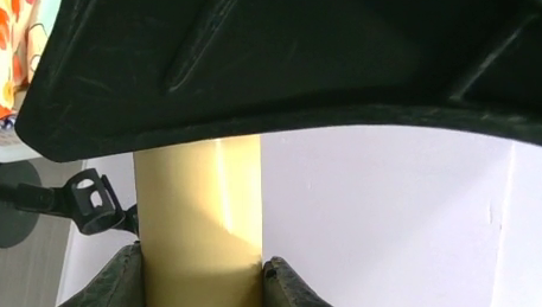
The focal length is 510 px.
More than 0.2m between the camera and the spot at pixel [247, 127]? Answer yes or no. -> No
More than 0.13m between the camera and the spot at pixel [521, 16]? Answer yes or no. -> No
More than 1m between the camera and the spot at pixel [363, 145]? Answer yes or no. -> No
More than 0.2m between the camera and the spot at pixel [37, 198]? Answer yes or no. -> Yes
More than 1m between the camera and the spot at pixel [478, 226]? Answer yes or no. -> No
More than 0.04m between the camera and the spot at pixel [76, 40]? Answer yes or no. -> Yes
